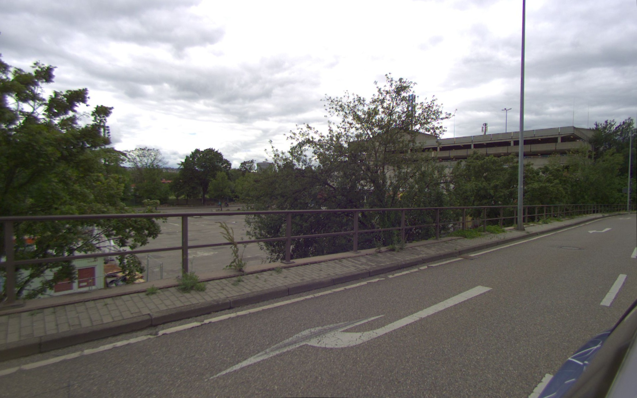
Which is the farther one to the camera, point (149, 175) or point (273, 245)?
point (149, 175)

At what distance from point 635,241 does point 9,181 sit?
17951 mm

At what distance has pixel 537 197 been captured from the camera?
24285 mm

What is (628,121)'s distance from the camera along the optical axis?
6369 cm

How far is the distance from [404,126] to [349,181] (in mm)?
2636

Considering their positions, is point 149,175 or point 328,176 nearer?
point 328,176

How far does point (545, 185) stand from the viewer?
24.0 metres

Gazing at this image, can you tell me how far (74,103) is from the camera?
18.3 feet

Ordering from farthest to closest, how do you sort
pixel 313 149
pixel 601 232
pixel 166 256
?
1. pixel 166 256
2. pixel 601 232
3. pixel 313 149

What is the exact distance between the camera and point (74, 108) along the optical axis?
557 cm

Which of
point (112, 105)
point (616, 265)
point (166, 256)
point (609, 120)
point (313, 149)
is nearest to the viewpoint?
point (112, 105)

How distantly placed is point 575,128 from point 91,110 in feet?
250

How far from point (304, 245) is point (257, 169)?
9.30 ft

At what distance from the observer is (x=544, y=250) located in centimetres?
973

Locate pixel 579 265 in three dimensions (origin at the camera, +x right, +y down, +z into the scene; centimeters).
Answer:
(601, 154, 746)

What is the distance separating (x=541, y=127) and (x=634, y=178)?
16.4 m

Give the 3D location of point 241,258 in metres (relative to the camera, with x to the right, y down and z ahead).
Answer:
(-6.46, 5.41, 29.15)

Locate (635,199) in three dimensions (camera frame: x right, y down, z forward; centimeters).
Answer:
(5006, 69, 5135)

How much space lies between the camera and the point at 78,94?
558 cm

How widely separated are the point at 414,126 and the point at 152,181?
73.7 m

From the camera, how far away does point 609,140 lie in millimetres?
62777

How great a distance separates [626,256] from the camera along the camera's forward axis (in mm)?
8721

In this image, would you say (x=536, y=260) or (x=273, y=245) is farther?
(x=273, y=245)
